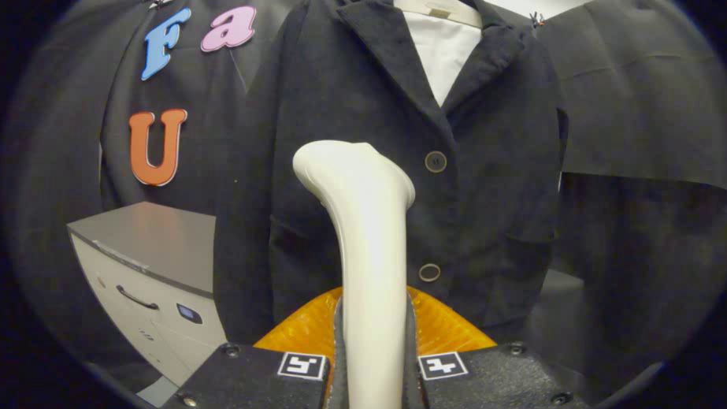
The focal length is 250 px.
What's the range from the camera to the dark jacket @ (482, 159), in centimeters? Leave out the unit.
24
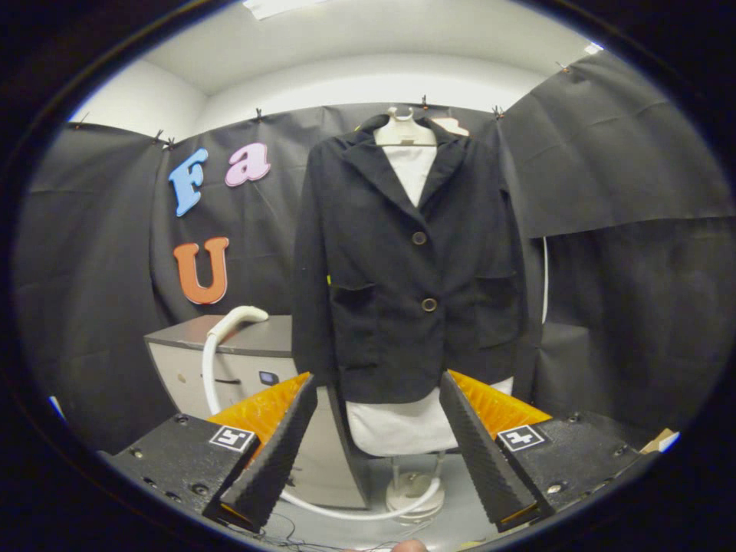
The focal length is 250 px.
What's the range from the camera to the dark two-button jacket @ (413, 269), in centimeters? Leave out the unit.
40
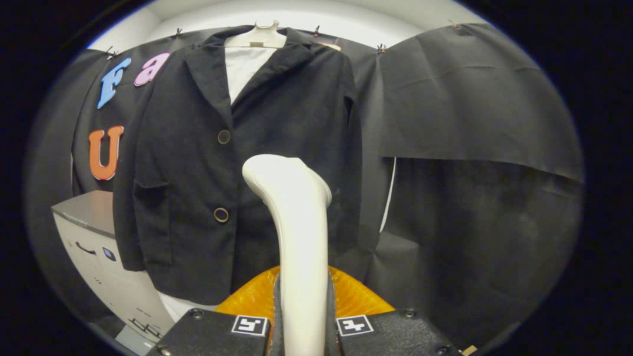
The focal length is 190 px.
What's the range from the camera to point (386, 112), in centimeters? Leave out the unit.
77
